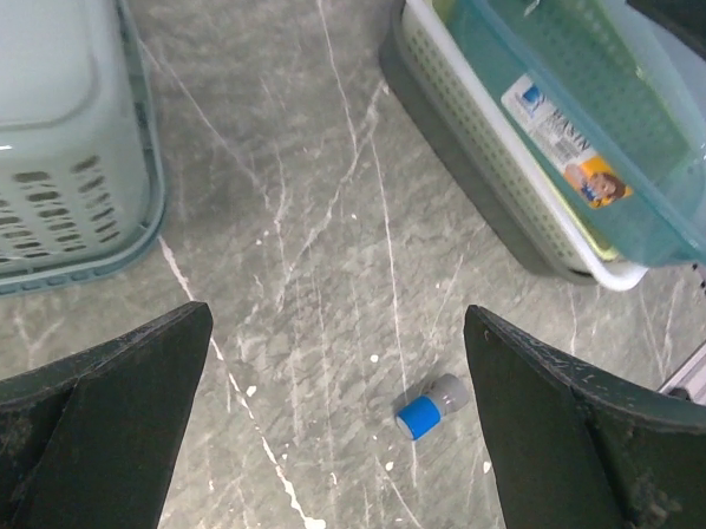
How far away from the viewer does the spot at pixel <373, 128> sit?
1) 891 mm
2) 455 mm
2
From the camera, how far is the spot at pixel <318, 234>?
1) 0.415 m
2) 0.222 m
1
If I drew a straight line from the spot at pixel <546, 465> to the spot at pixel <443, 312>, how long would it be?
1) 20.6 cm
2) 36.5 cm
2
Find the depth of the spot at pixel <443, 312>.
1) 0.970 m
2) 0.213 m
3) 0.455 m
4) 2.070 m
3
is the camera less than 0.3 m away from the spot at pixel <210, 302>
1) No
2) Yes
1
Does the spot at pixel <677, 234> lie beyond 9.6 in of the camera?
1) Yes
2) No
1
